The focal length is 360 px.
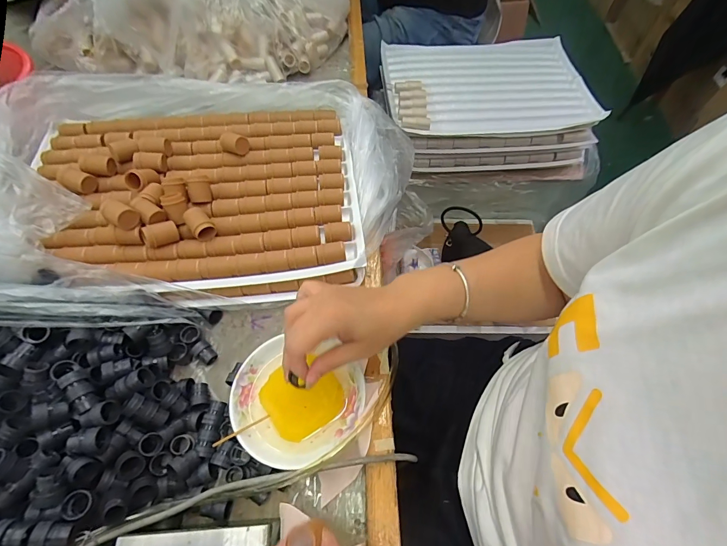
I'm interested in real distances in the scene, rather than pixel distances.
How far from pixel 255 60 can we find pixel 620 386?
0.728m

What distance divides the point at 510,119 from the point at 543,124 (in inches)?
2.64

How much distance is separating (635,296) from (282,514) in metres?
0.346

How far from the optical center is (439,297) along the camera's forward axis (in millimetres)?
343

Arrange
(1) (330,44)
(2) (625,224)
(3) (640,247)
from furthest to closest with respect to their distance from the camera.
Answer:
(1) (330,44) → (2) (625,224) → (3) (640,247)

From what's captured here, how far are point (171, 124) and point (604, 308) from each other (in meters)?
0.617

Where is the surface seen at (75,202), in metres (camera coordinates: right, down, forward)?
(-0.336, -0.083, 0.440)

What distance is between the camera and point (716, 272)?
17.3 centimetres

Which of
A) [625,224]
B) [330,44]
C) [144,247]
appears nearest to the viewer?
[625,224]

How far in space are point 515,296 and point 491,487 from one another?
0.181 metres

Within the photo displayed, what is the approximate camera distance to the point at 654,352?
0.187 meters

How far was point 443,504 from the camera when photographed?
41.6cm

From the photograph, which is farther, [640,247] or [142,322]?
[142,322]

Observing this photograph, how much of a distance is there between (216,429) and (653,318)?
378 millimetres

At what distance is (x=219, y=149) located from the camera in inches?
20.89

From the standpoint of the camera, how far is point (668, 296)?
0.624 feet

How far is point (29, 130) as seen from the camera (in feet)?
1.764

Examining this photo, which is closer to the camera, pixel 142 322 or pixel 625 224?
pixel 625 224

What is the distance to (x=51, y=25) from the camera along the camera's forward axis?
64.0cm

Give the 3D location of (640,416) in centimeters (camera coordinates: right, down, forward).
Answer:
(14.7, 7.6, 18.7)

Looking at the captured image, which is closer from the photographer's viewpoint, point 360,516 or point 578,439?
point 578,439

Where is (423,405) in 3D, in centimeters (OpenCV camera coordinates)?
(8.1, 17.8, 48.2)

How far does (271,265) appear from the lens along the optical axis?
1.428ft
